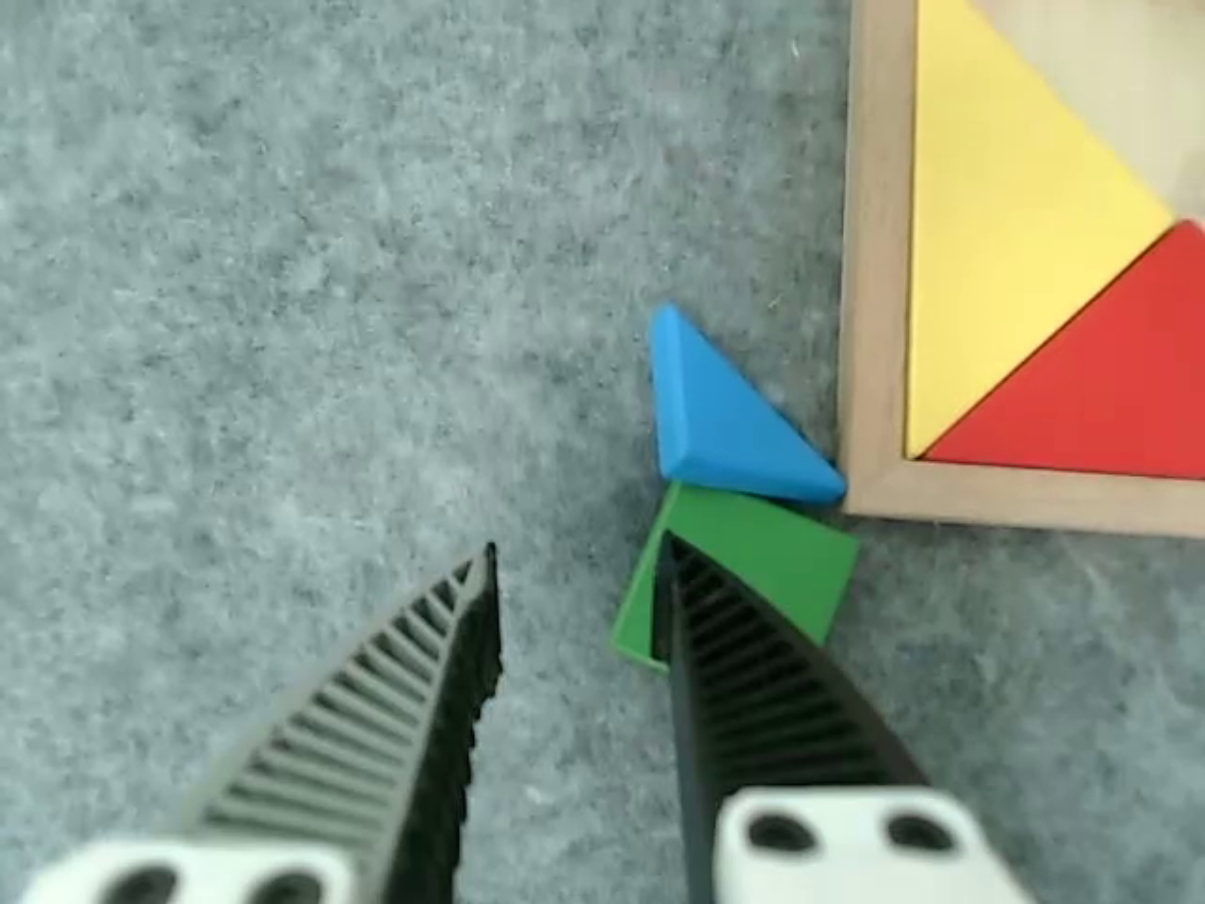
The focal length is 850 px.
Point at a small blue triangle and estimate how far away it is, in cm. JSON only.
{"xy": [722, 437], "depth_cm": 14.8}
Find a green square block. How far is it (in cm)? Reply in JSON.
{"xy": [787, 556], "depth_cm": 15.1}
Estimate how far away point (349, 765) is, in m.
0.085
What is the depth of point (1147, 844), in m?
0.156
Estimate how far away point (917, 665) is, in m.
0.160
